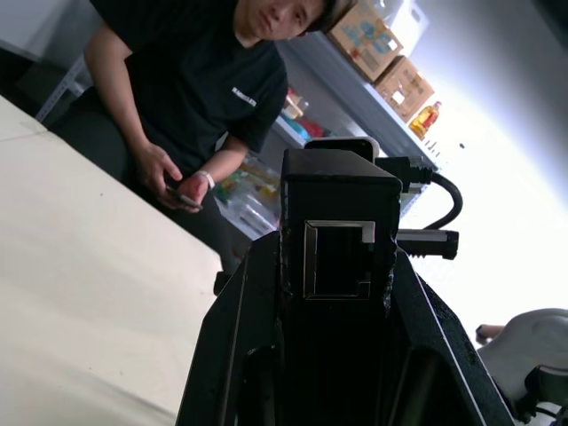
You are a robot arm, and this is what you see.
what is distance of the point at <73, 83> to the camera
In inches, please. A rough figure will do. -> 42
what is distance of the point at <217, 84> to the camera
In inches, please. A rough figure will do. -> 38
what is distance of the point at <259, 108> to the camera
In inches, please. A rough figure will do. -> 43
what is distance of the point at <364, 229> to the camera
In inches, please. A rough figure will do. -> 3
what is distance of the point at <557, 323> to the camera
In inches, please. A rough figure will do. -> 11
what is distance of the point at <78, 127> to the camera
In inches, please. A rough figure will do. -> 31
